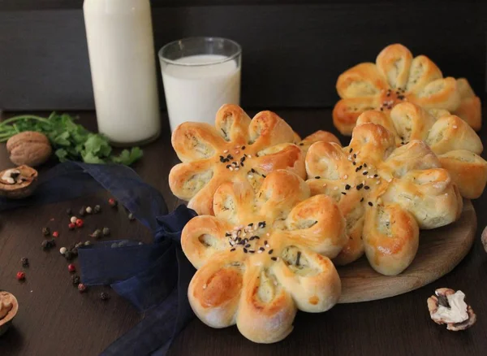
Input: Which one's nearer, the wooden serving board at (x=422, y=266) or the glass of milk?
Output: the wooden serving board
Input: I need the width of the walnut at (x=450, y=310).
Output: 3.6 centimetres
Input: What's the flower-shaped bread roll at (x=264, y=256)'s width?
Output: 12.1 centimetres
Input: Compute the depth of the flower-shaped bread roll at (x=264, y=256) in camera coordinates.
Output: 70.3 centimetres
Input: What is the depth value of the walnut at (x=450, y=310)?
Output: 71.0 centimetres
